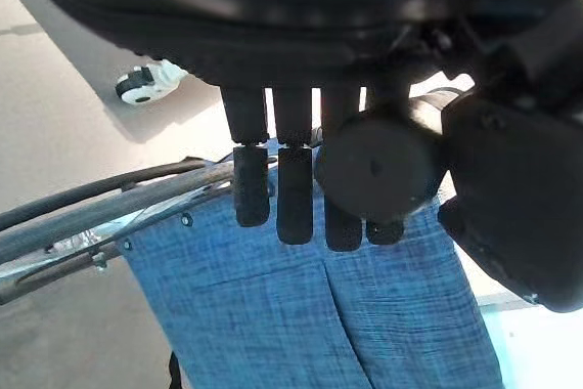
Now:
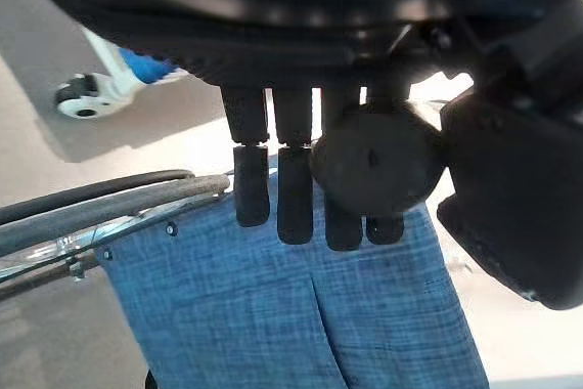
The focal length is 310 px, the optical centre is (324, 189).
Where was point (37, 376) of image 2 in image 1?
[148, 310]
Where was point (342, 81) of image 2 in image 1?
on the gripper
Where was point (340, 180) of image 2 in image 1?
on the gripper
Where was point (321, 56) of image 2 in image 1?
on the gripper
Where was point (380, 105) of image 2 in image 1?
on the gripper
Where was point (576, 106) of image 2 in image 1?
on the gripper
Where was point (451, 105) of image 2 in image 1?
on the gripper
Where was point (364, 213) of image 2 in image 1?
on the gripper
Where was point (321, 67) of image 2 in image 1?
on the gripper
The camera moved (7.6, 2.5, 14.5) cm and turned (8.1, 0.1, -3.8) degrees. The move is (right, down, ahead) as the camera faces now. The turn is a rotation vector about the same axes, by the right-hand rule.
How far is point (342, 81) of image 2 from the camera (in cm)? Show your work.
In image 1: it moves with the camera, so can't triangulate
Estimated depth ≈ 7.7 cm
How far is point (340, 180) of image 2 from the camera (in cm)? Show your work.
In image 1: it moves with the camera, so can't triangulate
Estimated depth ≈ 8.2 cm
